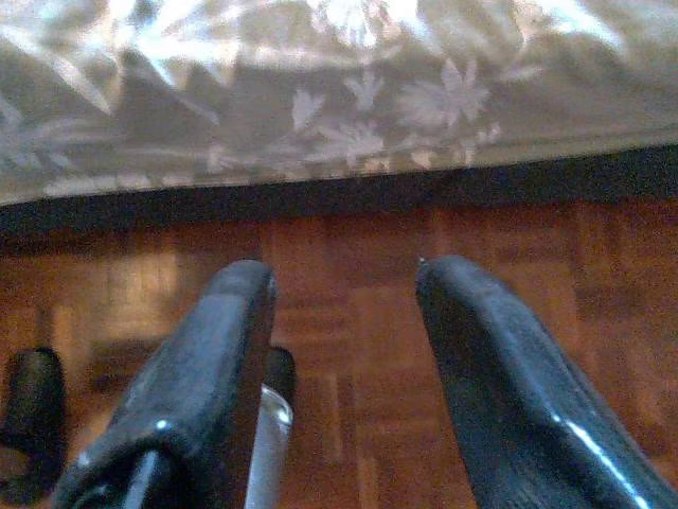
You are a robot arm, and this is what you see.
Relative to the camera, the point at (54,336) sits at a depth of 63.5 centimeters.
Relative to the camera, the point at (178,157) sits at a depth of 39.1 centimeters.
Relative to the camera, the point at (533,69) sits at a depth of 32.7 centimeters.
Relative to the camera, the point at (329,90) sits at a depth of 32.4 centimeters.
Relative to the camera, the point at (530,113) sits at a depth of 38.4 centimeters.
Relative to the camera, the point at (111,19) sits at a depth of 25.3 centimeters.
